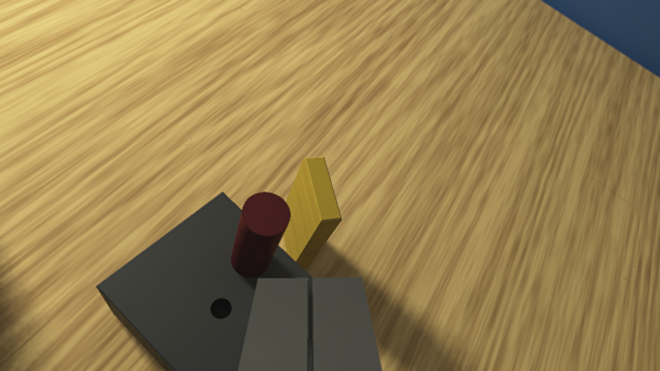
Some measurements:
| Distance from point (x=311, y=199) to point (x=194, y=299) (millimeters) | 64 mm |
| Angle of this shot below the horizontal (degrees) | 55 degrees |
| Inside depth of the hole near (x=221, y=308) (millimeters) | 13 mm |
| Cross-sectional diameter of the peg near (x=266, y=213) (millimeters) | 17 mm |
